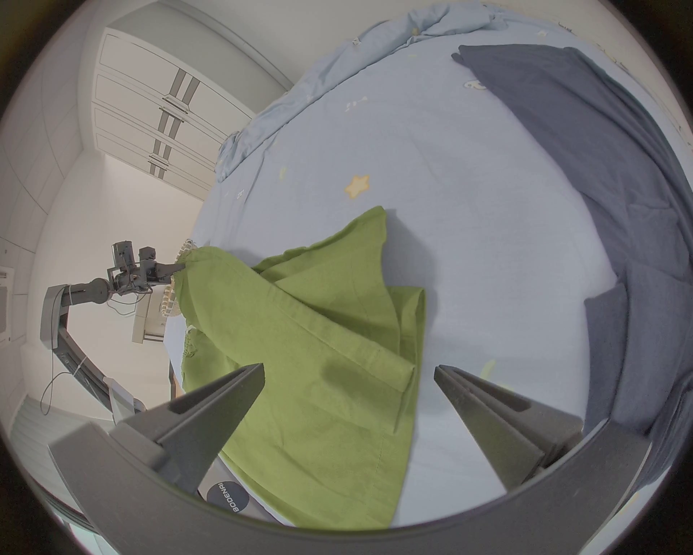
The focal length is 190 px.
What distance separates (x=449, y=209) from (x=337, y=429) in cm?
20.1

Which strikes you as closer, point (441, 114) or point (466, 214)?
point (466, 214)

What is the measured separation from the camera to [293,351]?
0.450ft

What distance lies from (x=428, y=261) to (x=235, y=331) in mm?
209

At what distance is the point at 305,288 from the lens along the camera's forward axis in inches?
6.11

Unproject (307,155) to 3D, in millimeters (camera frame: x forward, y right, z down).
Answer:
(302, -71, -224)

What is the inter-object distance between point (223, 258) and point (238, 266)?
65mm

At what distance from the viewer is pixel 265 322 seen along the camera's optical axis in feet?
0.54

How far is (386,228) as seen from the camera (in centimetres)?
14.8

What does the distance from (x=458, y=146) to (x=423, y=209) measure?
8.3cm

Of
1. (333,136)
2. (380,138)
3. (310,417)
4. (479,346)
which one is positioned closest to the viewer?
(479,346)

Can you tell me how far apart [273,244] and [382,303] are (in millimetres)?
205

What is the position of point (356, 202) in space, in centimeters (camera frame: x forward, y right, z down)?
(19.4, 1.2, -8.1)

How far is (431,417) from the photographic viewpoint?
99mm

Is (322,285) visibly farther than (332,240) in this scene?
No

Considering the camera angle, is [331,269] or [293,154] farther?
[293,154]

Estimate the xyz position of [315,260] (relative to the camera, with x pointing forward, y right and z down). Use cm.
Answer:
(18.5, -3.0, -1.7)

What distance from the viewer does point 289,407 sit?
0.529ft

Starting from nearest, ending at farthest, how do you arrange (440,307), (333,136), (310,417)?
(440,307), (310,417), (333,136)

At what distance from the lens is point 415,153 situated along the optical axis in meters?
0.17

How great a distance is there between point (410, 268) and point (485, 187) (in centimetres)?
9.3

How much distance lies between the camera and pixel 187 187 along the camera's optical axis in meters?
1.57

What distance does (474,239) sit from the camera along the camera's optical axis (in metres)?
0.12
